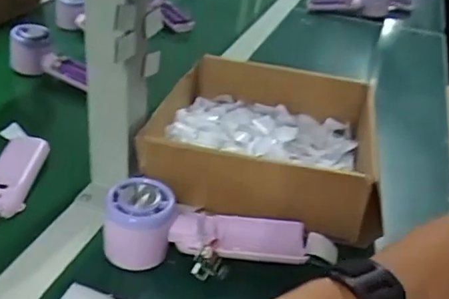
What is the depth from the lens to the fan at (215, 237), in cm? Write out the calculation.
Opposite edges: (103, 219), (337, 251)
Actual span parallel to the image plane ≈ 19.5 cm
Span in the image = sqrt((337 - 103)^2 + (251 - 219)^2) = 236 px
Focal length ≈ 520 px
Depth = focal length * actual span / span in the image = 520 * 19.5 / 236 = 43.0 cm
